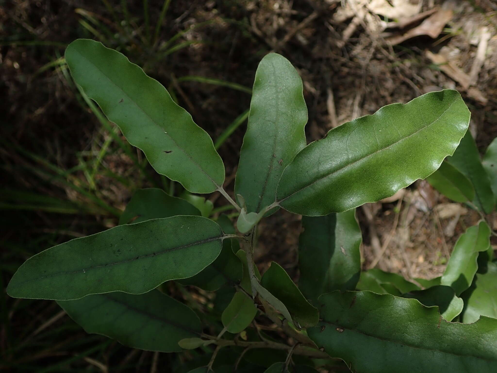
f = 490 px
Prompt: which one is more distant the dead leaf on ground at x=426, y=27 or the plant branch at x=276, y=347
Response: The dead leaf on ground

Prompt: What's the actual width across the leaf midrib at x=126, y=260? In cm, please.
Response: ~0.1 cm

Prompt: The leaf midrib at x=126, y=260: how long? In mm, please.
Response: ~79 mm

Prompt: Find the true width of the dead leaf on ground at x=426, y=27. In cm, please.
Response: ~1.6 cm

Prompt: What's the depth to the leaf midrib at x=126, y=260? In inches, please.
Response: ~7.0 in

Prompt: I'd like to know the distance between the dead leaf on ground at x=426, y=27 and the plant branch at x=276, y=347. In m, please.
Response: ~0.298 m

